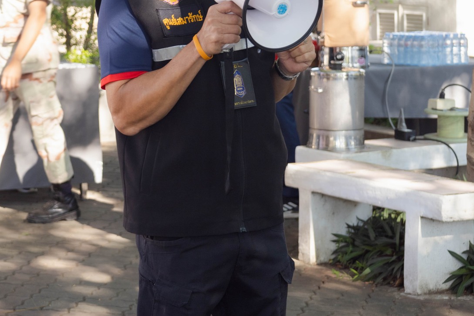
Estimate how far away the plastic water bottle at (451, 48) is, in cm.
725.8
